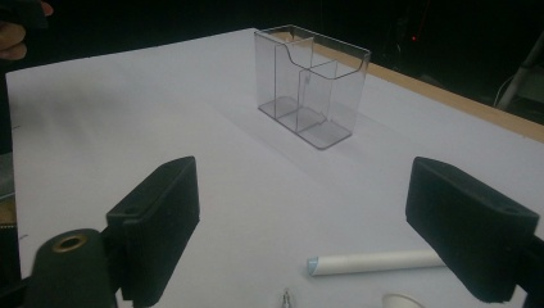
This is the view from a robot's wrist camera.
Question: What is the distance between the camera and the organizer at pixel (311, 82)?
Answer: Roughly 278 mm from the viewpoint.

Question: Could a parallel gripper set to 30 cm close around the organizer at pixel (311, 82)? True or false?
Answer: True.

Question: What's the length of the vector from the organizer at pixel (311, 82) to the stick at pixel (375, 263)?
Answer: 173 mm

